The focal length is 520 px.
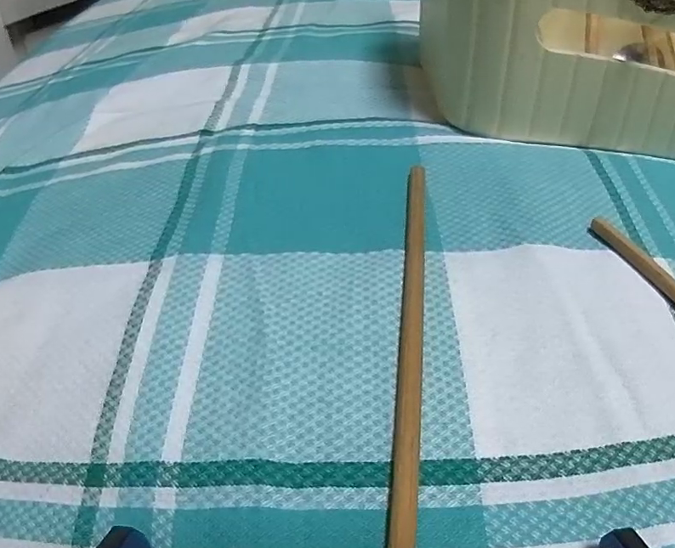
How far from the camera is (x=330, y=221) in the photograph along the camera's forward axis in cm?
18.1

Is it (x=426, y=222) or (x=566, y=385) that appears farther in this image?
(x=426, y=222)

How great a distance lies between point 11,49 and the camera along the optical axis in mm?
623

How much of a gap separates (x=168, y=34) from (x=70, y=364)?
0.340 m

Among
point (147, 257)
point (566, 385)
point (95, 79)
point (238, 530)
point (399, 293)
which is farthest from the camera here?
point (95, 79)

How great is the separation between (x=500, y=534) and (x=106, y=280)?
5.65 inches

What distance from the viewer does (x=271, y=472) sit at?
113 mm

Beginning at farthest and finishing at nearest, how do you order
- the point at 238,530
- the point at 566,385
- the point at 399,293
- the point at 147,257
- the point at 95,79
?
the point at 95,79
the point at 147,257
the point at 399,293
the point at 566,385
the point at 238,530

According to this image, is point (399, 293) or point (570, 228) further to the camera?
point (570, 228)

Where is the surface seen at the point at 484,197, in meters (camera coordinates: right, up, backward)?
(0.054, 0.030, -0.189)

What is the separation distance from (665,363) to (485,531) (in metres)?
0.077

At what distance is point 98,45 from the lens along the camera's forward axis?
40.8 cm

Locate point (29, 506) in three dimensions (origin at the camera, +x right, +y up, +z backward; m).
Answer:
(-0.081, -0.054, -0.108)

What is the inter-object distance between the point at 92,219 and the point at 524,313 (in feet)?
0.539

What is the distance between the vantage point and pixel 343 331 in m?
0.144

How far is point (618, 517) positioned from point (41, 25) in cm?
84.8

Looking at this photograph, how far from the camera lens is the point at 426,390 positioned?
12.9 cm

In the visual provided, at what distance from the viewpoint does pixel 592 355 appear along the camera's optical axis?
13.3 cm

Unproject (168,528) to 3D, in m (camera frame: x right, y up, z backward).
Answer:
(-0.039, -0.055, -0.104)

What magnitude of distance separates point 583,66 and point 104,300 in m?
0.203

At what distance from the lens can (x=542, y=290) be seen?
15.3 centimetres

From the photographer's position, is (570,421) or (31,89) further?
(31,89)

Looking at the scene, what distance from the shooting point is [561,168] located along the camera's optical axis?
0.203m
